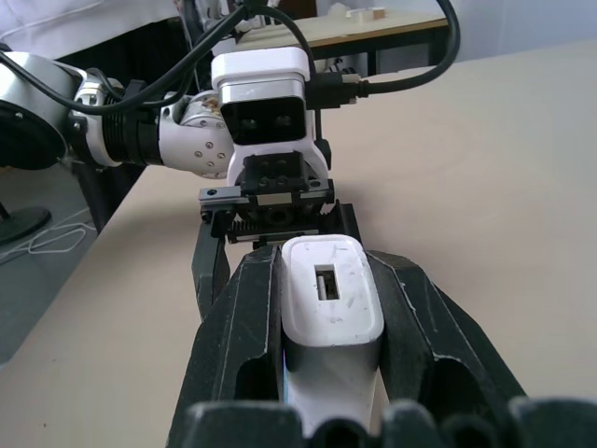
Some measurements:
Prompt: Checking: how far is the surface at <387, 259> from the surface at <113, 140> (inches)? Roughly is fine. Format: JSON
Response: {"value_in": 10}

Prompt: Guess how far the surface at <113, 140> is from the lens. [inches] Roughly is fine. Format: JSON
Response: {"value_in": 11}

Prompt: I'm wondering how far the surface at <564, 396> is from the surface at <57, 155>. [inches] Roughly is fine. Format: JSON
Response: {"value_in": 13}

